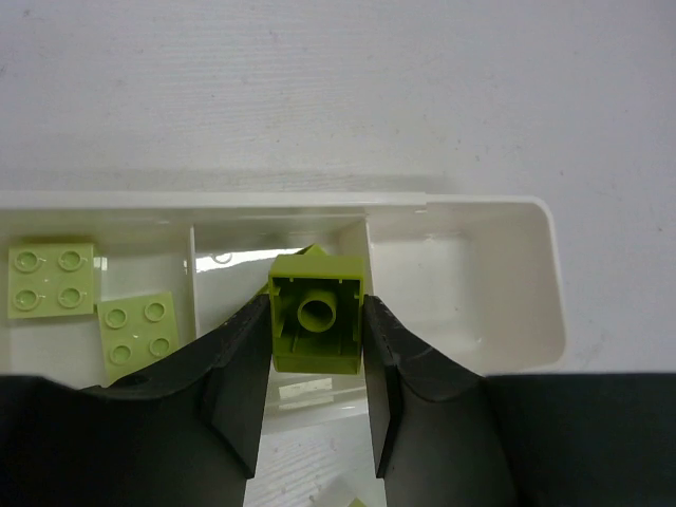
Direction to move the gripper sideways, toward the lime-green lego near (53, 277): left.
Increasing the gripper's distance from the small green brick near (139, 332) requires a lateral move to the right.
